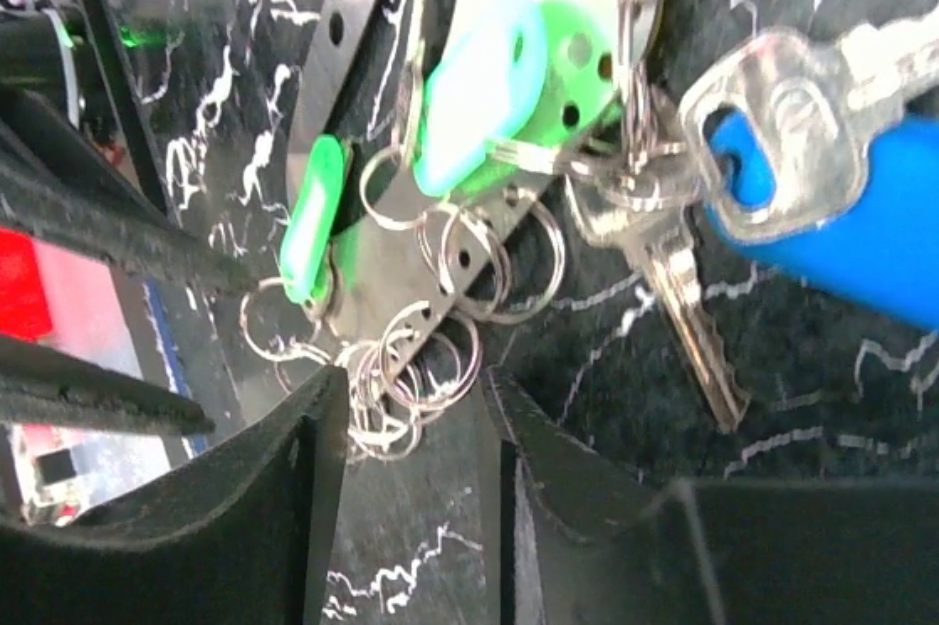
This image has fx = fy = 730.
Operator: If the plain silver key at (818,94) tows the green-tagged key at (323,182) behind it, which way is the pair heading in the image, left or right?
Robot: right
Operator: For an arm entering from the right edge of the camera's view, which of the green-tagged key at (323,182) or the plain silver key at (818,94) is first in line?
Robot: the plain silver key
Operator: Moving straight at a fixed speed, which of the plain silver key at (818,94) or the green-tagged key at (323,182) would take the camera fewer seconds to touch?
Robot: the plain silver key
